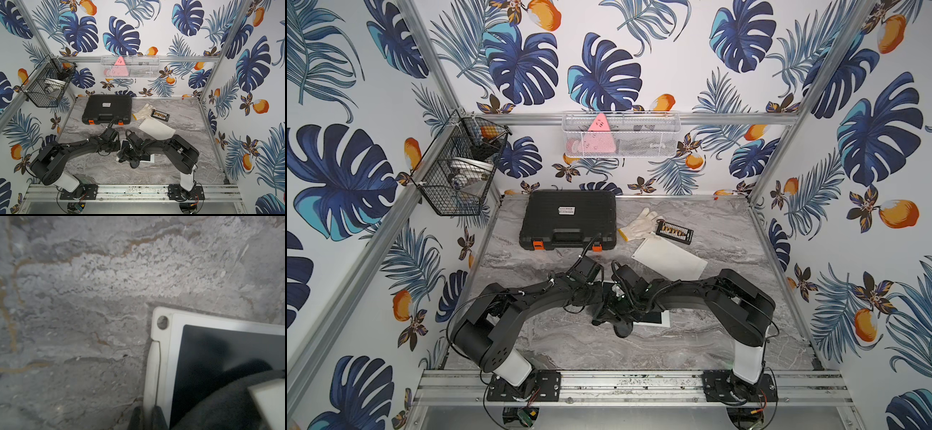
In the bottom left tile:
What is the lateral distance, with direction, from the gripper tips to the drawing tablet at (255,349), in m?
0.080 metres to the right, roughly.
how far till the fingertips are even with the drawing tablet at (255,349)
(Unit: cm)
2.9 centimetres.
